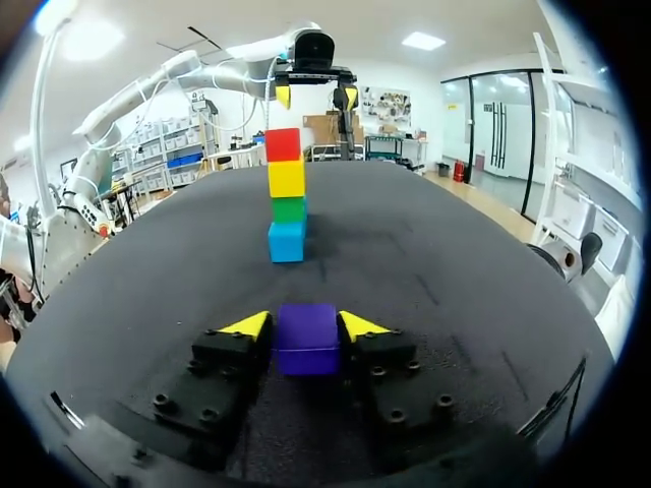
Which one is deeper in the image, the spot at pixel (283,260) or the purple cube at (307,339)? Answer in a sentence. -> Looking at the purple cube at (307,339) and the spot at pixel (283,260), the one further back is the spot at pixel (283,260).
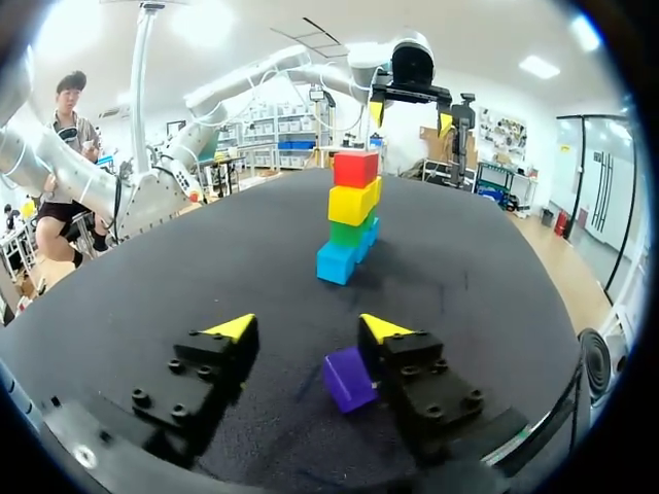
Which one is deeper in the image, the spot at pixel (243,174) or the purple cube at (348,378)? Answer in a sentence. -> Looking at the purple cube at (348,378) and the spot at pixel (243,174), the one further back is the spot at pixel (243,174).
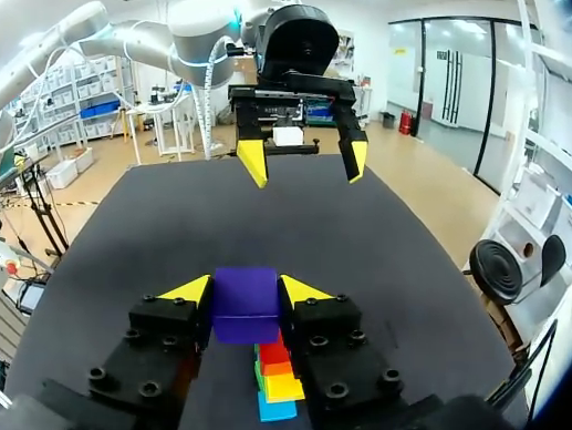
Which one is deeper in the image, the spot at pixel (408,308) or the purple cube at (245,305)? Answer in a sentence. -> Looking at the purple cube at (245,305) and the spot at pixel (408,308), the one further back is the spot at pixel (408,308).
